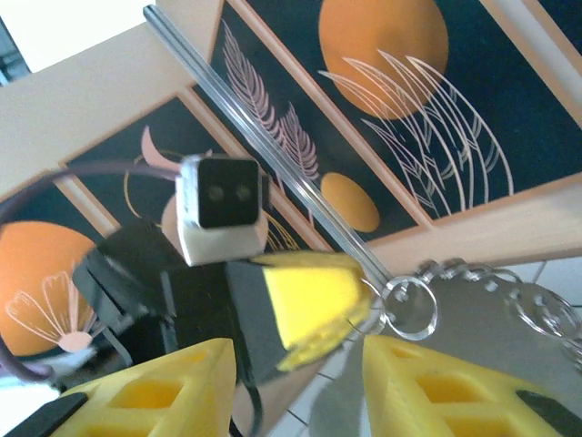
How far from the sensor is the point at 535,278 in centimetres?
53.9

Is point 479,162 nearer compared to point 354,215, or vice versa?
point 479,162

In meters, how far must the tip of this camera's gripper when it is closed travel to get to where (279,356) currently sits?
0.060

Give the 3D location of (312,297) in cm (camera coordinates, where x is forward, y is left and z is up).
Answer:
(14.4, -0.9, -3.0)

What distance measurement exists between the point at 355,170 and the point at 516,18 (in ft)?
1.347

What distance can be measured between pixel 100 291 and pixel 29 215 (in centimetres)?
62.7

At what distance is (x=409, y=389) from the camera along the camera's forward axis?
64 millimetres

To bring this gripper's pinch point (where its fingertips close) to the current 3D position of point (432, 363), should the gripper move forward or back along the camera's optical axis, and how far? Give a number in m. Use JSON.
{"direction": "back", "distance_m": 0.020}

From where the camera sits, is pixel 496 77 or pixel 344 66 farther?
pixel 344 66

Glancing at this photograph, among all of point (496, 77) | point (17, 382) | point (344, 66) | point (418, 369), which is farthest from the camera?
point (344, 66)

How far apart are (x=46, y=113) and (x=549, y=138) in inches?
36.98

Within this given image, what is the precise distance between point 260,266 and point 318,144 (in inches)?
27.02

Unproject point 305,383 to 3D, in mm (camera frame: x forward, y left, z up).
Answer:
(806, -32, -363)

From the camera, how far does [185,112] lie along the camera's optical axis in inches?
35.25

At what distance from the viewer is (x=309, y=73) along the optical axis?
68.5 cm

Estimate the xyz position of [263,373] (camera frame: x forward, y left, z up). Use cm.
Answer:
(16.1, 1.2, -6.8)

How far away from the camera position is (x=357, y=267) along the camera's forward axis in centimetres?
14.8

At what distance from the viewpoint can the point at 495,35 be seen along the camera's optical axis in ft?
1.411

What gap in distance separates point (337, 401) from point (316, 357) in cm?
55.6

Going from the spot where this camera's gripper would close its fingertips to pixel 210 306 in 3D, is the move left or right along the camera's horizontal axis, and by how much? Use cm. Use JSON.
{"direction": "left", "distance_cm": 4.4}

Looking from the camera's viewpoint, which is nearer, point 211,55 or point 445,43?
point 445,43

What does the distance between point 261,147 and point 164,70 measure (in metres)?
0.308

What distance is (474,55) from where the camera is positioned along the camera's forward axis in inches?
18.13

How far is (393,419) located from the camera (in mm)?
68

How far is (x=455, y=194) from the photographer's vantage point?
63.0cm

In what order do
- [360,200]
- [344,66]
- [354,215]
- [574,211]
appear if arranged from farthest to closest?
[354,215] → [360,200] → [344,66] → [574,211]

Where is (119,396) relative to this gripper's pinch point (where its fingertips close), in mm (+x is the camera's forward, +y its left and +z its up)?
(-28, 33, 3)
